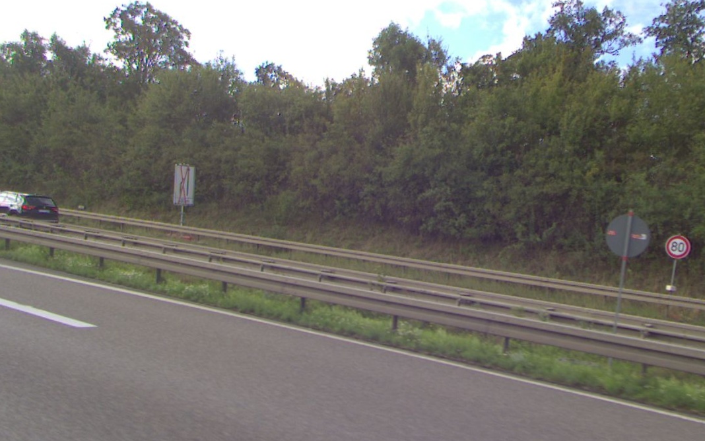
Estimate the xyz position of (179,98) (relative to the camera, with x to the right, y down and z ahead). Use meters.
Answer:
(-10.78, -7.29, 41.68)

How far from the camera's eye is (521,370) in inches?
358

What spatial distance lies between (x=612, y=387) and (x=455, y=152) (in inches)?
845

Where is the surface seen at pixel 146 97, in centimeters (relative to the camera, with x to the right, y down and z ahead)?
(-1436, -826, 4684)

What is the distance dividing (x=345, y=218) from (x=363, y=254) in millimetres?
5263

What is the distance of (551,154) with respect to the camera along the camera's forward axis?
27858 mm

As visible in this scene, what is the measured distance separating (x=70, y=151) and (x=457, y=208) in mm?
29768

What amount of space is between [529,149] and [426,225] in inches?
233

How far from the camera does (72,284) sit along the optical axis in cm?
1299

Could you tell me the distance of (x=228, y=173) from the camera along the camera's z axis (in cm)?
3690

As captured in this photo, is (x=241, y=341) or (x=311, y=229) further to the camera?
(x=311, y=229)

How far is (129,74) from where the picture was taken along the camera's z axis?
179 ft

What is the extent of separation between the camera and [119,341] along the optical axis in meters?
7.77

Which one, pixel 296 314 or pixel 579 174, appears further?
pixel 579 174

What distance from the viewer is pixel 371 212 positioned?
104 feet

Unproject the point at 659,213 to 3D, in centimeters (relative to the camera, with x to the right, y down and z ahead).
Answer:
(1149, -25, 2375)

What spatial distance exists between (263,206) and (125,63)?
25.8m

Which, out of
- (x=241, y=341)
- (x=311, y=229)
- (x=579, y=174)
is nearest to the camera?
(x=241, y=341)

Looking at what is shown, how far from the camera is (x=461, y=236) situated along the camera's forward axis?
28909mm

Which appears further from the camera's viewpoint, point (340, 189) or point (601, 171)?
point (340, 189)

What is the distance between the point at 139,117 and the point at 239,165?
655 inches

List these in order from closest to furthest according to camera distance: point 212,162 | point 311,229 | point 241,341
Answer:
point 241,341, point 311,229, point 212,162

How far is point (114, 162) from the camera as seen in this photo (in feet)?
140
